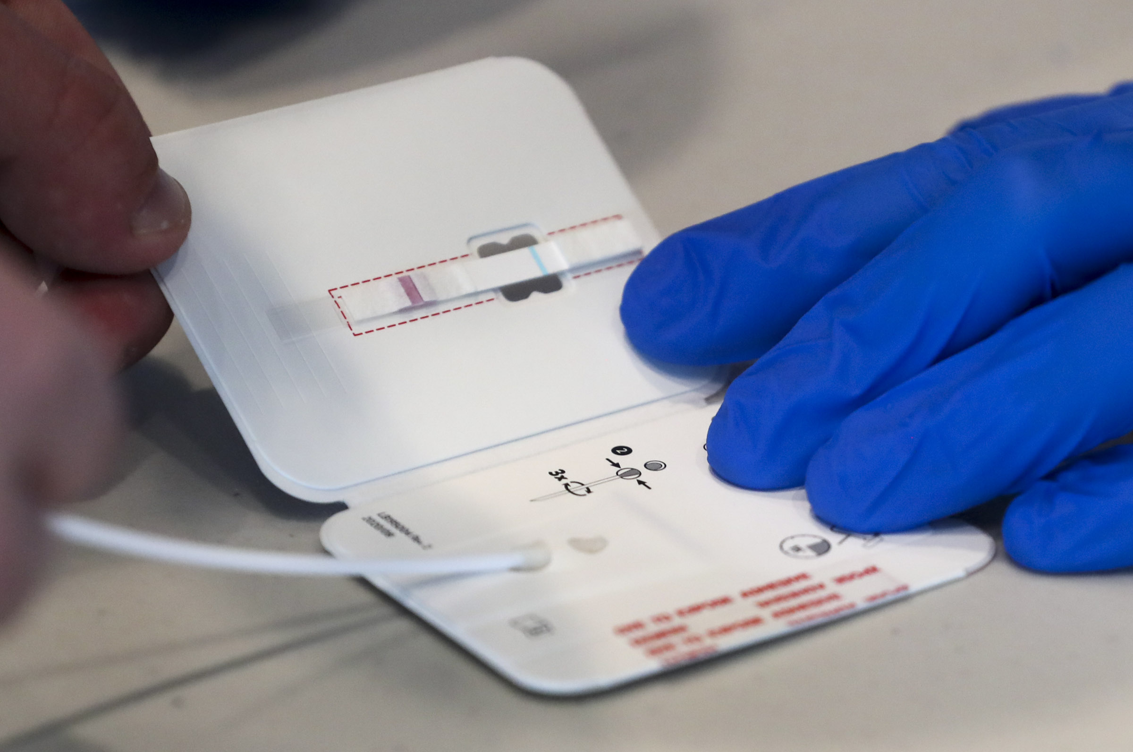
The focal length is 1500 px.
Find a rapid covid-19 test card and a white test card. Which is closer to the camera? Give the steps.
Rapid covid-19 test card: at (495, 381), depth ≈ 23.1 cm
White test card: at (635, 560), depth ≈ 20.2 cm
Compare the depths: 20.2 < 23.1
Closer to the camera: white test card
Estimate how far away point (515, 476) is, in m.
0.220
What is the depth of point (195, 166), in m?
0.235
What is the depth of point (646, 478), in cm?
21.9
